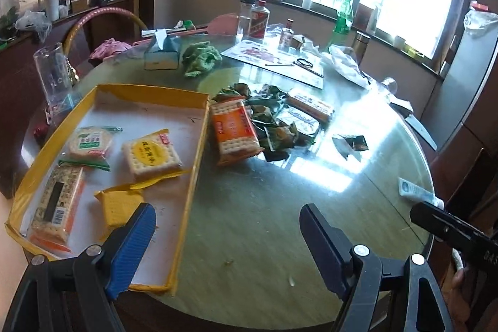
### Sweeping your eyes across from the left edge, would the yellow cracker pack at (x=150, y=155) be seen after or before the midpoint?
Before.

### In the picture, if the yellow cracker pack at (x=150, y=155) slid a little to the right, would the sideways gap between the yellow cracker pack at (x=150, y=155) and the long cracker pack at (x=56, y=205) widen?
Yes.

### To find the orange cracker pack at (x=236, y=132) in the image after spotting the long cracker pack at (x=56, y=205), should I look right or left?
Right.

